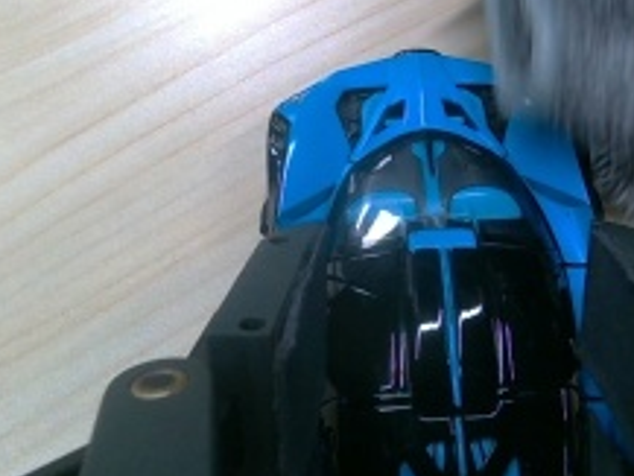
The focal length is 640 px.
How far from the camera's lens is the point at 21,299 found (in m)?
0.147

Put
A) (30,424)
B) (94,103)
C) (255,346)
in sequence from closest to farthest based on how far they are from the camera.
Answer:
1. (255,346)
2. (30,424)
3. (94,103)

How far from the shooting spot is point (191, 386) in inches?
2.68

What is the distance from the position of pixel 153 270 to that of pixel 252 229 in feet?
0.077

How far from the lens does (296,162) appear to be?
11.3cm

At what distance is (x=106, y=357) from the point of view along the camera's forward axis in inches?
5.46

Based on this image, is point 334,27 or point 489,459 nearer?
point 489,459

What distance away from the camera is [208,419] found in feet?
0.207

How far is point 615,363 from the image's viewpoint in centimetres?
7.9

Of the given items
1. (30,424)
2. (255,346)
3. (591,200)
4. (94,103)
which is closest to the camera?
(255,346)

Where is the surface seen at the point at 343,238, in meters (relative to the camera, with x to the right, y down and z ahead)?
(0.004, 0.000, 0.101)

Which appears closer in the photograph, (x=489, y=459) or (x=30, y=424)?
(x=489, y=459)

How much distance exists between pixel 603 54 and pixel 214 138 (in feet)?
0.307

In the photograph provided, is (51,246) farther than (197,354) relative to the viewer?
Yes

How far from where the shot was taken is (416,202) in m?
0.105

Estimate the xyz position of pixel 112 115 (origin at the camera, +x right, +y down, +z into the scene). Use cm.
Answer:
(-5.2, -3.1, 17.0)

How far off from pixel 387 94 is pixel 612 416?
7.5cm

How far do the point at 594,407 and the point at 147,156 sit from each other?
0.120 m

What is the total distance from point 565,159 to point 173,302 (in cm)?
8.7

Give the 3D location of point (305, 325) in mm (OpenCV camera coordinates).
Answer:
(-1, 11, 79)

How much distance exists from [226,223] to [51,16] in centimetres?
8.9

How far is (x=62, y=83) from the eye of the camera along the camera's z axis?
0.177 metres

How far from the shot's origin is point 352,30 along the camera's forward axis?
17.8cm
